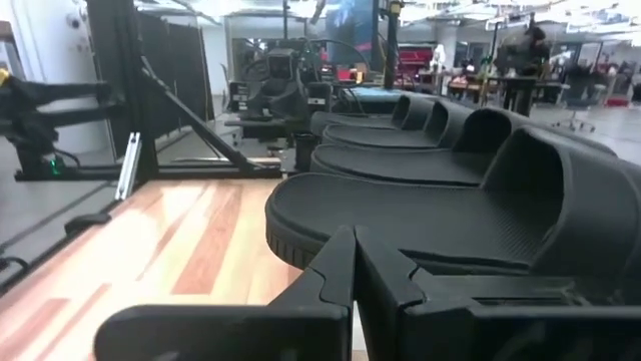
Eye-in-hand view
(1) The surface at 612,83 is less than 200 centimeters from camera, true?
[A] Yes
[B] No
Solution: B
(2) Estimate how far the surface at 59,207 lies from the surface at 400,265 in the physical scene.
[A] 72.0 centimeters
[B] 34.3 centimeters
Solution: A
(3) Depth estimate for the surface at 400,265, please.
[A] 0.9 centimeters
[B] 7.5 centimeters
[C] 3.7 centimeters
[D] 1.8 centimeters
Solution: B
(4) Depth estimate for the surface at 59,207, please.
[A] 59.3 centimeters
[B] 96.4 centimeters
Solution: A
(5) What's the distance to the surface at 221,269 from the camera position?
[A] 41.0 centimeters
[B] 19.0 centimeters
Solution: A
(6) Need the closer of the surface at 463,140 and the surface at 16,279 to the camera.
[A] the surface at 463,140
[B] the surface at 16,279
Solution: A
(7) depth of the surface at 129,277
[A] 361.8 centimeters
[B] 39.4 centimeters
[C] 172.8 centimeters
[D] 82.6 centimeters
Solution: B
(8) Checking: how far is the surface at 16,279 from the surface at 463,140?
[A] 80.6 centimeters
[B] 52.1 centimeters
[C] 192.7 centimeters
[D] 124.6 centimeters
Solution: B
